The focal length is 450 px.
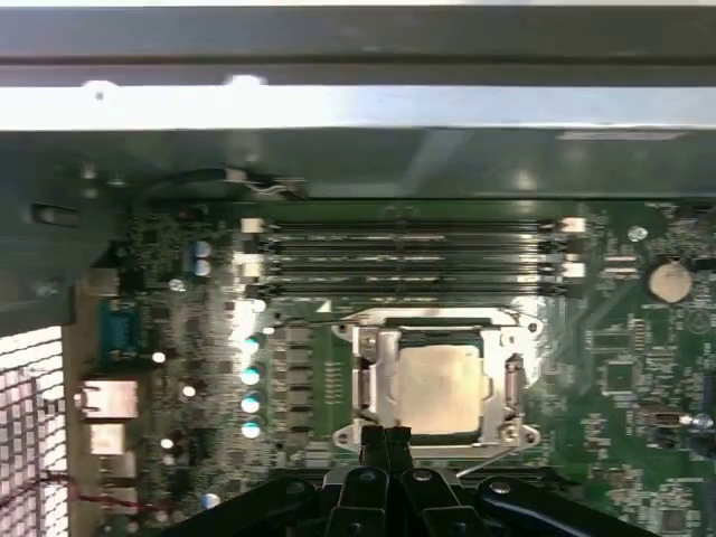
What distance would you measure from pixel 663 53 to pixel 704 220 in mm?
196

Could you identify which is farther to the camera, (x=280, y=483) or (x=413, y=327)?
(x=413, y=327)

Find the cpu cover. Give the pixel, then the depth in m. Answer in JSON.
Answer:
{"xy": [377, 382], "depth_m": 0.215}

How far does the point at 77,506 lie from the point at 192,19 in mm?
211

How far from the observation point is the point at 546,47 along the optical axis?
0.223 feet

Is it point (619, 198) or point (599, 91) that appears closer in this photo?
point (599, 91)

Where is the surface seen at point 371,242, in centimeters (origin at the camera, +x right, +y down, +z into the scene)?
(0.8, -1.5, 21.8)

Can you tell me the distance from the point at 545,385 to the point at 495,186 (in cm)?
10.5

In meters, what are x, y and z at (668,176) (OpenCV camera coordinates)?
(0.119, -0.037, 0.167)

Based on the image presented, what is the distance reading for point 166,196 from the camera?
0.20 meters

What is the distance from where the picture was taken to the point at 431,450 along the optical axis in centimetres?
21.9

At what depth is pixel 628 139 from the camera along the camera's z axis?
0.386ft

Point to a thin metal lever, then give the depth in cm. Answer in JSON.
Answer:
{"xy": [492, 459], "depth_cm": 22.1}

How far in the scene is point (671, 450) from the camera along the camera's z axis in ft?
0.73

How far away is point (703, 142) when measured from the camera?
121mm

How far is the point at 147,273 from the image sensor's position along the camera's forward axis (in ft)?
0.72

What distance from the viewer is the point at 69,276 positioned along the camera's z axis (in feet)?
0.52

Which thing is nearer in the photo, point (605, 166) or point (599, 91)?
point (599, 91)

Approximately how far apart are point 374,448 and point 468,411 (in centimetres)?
9.1
